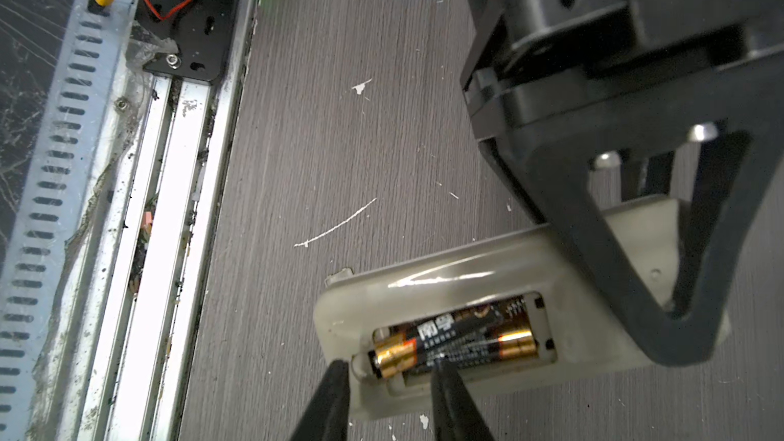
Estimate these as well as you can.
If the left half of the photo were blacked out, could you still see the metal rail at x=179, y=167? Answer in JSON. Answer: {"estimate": "no"}
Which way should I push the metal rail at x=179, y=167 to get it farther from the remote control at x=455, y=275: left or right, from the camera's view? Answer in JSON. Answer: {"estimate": "left"}
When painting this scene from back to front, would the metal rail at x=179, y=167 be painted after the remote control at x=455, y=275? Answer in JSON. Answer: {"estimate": "no"}
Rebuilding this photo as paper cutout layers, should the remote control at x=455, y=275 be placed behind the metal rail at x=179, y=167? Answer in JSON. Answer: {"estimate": "no"}
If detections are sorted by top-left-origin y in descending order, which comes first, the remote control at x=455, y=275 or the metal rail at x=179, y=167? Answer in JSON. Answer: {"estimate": "the remote control"}
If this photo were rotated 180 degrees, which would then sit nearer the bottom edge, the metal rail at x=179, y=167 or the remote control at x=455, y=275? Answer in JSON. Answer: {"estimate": "the metal rail"}
